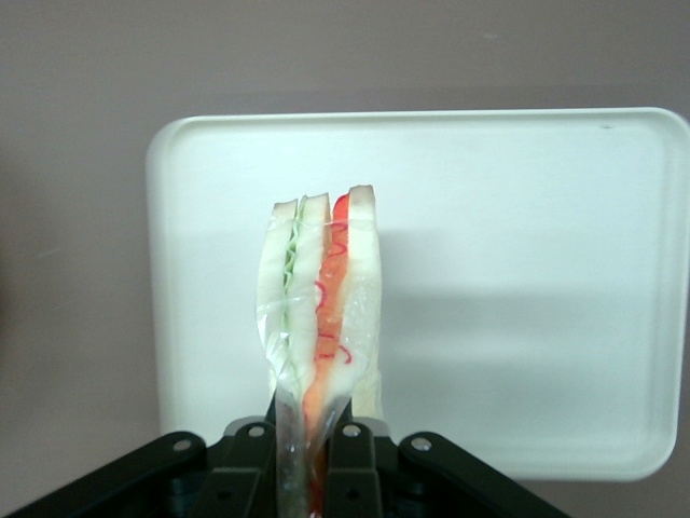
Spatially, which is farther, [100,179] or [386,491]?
[100,179]

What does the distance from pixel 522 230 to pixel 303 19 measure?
8.75 inches

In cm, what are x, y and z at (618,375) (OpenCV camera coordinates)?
(20.3, 8.3, 31.2)

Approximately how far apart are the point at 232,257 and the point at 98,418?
17.5 centimetres

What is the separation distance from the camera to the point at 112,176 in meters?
0.321

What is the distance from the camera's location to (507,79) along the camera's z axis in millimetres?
299

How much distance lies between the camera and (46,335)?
1.098 ft

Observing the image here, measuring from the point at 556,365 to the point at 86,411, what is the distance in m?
0.374

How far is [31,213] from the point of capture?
1.073 feet

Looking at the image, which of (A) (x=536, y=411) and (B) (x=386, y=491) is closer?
(B) (x=386, y=491)

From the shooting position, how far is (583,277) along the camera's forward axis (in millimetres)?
307

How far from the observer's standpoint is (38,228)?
328mm

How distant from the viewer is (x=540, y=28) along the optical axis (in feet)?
0.967

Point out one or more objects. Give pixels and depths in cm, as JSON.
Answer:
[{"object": "wrapped sandwich", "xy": [320, 312], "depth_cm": 14.0}]

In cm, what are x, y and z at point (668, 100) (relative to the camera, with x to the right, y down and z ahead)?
(22.7, -11.6, 29.4)

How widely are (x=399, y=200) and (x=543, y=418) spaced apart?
19.9 cm

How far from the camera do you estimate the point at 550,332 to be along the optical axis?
0.312 metres
